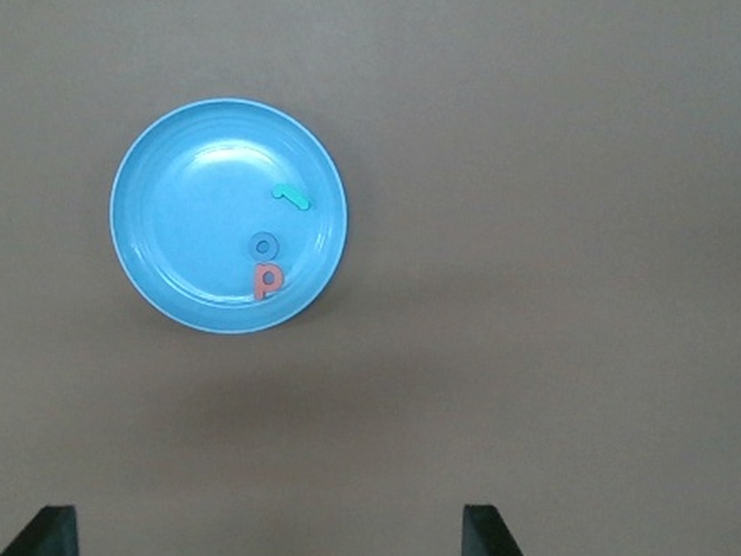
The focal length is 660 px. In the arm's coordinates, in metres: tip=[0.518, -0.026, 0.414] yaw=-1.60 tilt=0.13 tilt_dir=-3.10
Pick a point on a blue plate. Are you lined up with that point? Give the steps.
Blue plate: pixel (228, 201)
Where the gripper would land: (296, 238)
Gap right in the picture ~ -0.058 m
Gap up in the picture ~ 0.033 m
Picture right, in the arm's axes = (cos(yaw), sin(yaw)) = (cos(-1.60), sin(-1.60)) = (-0.029, -1.000)
Picture up, in the arm's axes = (-sin(yaw), cos(yaw)) = (1.000, -0.029)
Move = gap right * picture right + gap up * picture up = -0.058 * (-0.029, -1.000) + 0.033 * (1.000, -0.029) = (0.035, 0.057) m
Target = tip + move = (0.518, -0.026) + (0.035, 0.057) = (0.553, 0.031) m
Length of the move = sqrt(0.035**2 + 0.057**2) = 0.067 m
Lined up (within 0.02 m)? 0.067 >= 0.02, so no
